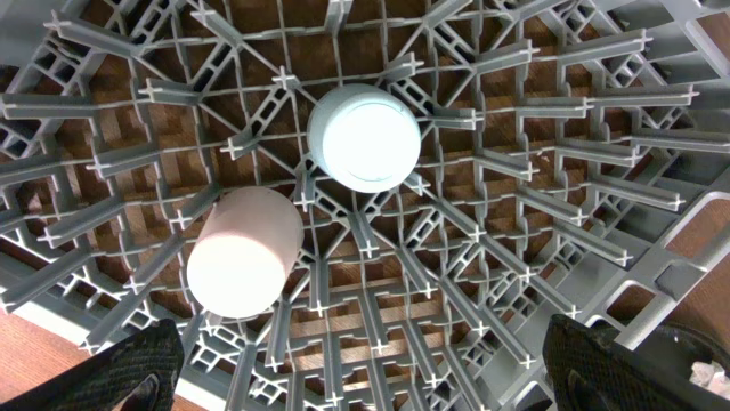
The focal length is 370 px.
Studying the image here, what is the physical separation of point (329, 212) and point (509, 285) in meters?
0.19

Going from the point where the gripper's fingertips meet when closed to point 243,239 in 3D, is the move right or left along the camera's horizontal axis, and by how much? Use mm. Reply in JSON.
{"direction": "left", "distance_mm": 70}

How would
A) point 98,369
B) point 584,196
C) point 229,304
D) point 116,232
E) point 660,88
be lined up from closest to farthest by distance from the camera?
point 98,369
point 229,304
point 660,88
point 116,232
point 584,196

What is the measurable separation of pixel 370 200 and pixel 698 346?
1.384 ft

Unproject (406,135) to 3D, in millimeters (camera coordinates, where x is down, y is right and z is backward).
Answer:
(-40, 23, -211)

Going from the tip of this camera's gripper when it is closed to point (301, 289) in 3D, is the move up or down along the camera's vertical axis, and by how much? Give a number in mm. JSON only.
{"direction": "down", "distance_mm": 41}

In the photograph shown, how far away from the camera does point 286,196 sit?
1.018ft

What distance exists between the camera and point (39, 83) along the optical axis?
271 mm

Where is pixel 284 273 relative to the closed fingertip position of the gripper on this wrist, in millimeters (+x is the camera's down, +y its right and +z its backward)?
(8, -49, -134)

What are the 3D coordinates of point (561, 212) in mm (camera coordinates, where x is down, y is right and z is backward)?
(5, 144, -270)

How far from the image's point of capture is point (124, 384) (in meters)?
0.07

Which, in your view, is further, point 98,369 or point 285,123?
point 285,123

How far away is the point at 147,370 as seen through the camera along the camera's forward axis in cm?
8.1

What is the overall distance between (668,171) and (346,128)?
1.087 feet

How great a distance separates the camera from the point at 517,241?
34.5cm

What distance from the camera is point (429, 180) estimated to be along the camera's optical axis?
32.8cm

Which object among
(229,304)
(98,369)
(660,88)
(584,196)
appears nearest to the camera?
(98,369)

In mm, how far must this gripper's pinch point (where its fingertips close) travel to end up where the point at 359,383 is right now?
311

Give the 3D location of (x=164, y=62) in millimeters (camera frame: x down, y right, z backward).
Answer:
(-109, -152, -277)

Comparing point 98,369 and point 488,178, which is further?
point 488,178

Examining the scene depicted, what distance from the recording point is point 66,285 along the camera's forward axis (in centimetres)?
29.8

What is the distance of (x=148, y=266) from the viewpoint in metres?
0.24

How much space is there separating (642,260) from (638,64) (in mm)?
170

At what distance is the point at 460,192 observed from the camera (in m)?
0.34

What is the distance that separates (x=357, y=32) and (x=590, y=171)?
0.25 metres

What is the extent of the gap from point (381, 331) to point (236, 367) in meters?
0.13

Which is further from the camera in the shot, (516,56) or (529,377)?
(529,377)
